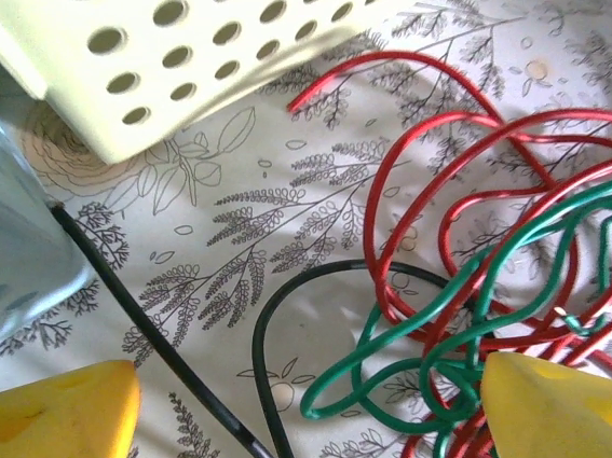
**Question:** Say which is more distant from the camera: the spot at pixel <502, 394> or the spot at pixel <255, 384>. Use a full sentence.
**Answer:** Ranking the spot at pixel <502, 394> and the spot at pixel <255, 384> by depth, the farther comes out as the spot at pixel <255, 384>.

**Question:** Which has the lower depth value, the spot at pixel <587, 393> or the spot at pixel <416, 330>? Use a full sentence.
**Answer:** Comparing the spot at pixel <587, 393> with the spot at pixel <416, 330>, the nearer to the camera is the spot at pixel <587, 393>.

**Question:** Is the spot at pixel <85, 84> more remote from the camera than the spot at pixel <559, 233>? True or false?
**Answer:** False

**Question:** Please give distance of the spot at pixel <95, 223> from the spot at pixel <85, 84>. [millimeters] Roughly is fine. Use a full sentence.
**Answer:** Between the spot at pixel <95, 223> and the spot at pixel <85, 84>, the distance is 50 mm.

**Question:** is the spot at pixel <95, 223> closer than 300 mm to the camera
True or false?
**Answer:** True

